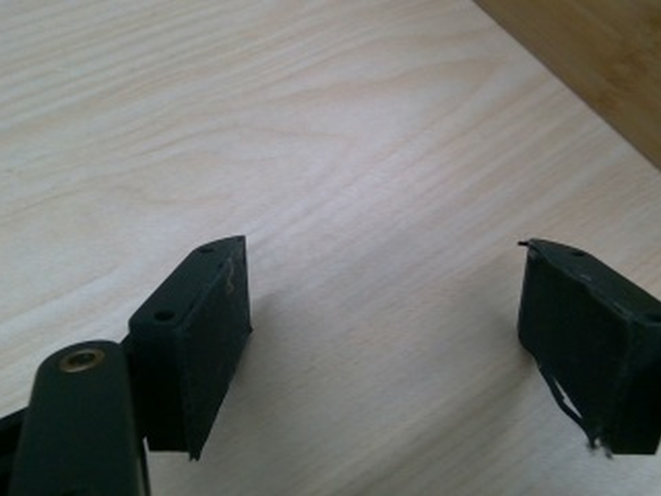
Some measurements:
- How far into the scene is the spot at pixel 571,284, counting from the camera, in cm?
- about 7.5 centimetres
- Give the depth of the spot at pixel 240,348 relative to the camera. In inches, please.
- about 3.9 inches
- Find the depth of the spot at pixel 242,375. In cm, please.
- about 10.2 centimetres
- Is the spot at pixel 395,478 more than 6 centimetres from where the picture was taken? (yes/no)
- yes
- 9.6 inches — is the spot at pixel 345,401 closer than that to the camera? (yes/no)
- yes
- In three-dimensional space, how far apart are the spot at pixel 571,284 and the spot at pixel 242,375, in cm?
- about 7.1 centimetres
